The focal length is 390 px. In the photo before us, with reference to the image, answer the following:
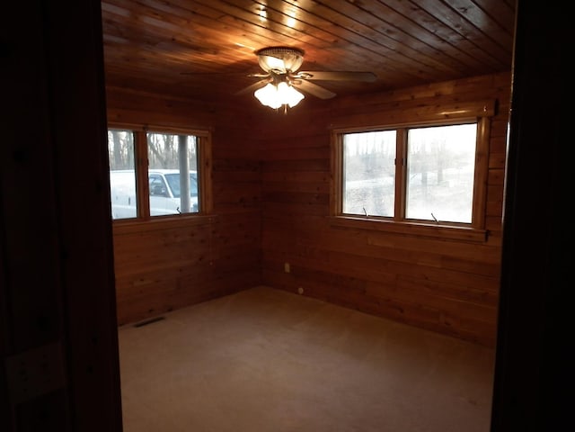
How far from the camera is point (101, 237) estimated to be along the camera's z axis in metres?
0.99

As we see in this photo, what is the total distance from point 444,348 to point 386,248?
111cm

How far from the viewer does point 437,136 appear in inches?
149

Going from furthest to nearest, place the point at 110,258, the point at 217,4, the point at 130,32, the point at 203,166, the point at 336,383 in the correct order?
the point at 203,166
the point at 336,383
the point at 130,32
the point at 217,4
the point at 110,258

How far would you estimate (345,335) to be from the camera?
3.83 metres

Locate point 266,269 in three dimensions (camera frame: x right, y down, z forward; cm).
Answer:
(-29, 73, 537)

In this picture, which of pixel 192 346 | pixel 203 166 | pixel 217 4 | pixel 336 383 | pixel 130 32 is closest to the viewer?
pixel 217 4

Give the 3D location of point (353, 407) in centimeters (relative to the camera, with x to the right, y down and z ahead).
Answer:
(45, 129, 265)

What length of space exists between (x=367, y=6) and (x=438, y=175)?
2.19 m

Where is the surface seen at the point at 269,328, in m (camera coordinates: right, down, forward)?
(-0.18, 1.15, 3.98)

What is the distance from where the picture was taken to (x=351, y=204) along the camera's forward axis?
451cm

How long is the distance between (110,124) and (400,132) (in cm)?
288

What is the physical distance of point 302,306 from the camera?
462cm

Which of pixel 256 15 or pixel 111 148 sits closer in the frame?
pixel 256 15

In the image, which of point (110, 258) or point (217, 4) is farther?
point (217, 4)

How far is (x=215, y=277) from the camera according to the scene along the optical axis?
4.88 metres

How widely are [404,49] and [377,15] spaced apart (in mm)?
676

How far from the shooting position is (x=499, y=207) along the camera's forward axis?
3434mm

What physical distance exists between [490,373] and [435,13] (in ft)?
8.71

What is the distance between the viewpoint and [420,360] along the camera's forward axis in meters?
3.32

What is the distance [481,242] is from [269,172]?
2.72m

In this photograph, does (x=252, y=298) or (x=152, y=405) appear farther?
(x=252, y=298)

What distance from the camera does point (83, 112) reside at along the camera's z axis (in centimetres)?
92
